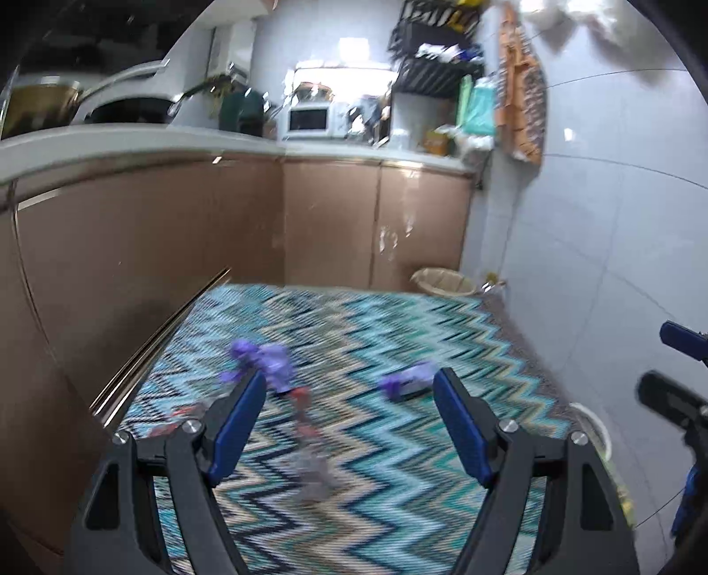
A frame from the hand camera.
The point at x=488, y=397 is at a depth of 302 mm.
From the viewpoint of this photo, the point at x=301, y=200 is 1224 mm away.
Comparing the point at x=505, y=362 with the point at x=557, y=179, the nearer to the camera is the point at x=505, y=362.
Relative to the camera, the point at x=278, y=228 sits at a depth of 1197 mm.
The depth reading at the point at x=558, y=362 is 678 mm.
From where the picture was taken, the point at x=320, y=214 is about 1254 mm away.
